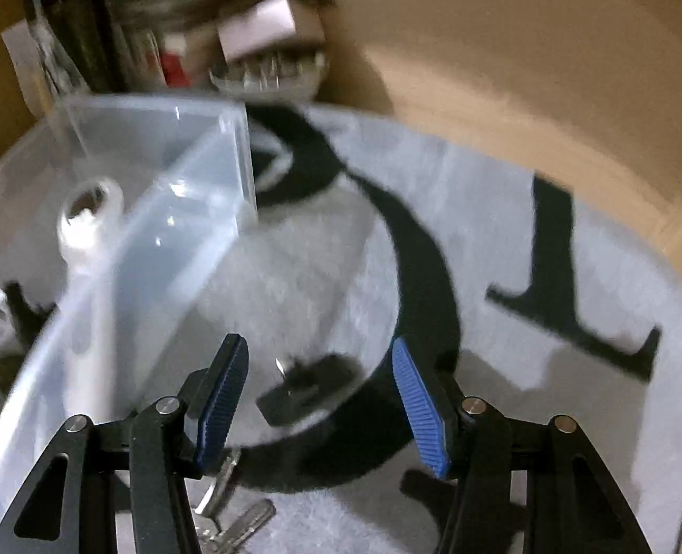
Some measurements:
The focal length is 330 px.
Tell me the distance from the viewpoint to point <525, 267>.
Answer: 19.0 cm
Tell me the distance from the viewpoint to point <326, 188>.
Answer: 21.1 cm
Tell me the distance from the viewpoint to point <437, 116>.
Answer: 28.6 cm
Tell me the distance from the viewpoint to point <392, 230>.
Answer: 19.6 cm
